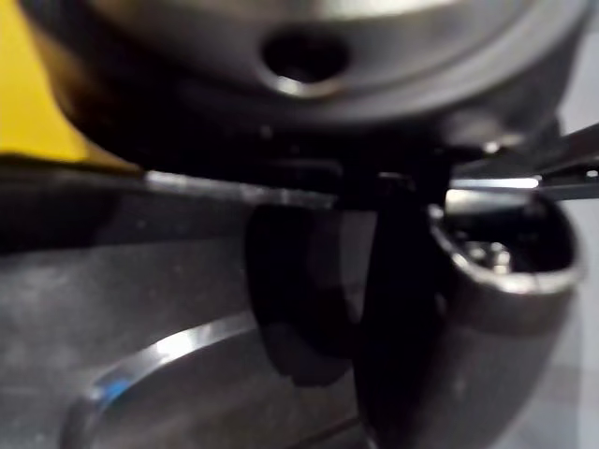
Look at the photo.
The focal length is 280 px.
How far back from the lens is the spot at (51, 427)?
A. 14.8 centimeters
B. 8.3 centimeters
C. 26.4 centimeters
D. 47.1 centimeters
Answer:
B.
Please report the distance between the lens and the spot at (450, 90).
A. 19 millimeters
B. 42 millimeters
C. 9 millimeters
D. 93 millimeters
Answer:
D.
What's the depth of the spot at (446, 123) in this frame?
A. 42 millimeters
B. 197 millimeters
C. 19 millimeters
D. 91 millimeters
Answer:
D.
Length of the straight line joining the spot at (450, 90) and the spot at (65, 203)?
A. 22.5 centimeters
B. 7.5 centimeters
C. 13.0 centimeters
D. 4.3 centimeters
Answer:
C.
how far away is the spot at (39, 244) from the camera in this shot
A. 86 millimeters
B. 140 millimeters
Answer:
A.
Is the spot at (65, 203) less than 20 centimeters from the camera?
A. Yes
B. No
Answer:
A.
